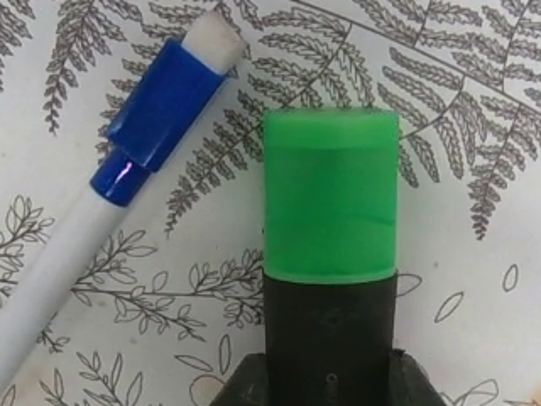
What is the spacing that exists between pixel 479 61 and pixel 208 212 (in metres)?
0.064

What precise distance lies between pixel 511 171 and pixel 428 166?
0.70 inches

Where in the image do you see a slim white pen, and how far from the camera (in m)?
(31, 305), 0.142 m

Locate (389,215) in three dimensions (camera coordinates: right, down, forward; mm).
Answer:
(23, 2, 128)

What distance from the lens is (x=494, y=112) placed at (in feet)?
0.447

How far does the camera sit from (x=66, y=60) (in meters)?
0.140

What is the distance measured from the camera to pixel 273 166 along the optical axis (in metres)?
0.127

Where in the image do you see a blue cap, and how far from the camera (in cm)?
[161, 117], 12.7 cm

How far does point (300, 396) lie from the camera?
0.132 m

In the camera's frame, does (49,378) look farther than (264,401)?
Yes

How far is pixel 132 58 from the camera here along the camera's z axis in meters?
0.139

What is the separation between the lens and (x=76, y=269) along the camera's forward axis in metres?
0.143

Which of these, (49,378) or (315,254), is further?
(49,378)

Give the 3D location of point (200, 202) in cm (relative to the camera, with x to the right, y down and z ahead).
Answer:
(-1.5, 0.0, 14.4)

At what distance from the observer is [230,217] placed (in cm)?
14.4

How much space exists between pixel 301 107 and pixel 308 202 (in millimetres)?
24

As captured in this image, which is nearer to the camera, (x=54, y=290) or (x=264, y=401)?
(x=264, y=401)

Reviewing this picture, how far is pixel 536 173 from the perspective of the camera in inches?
5.44
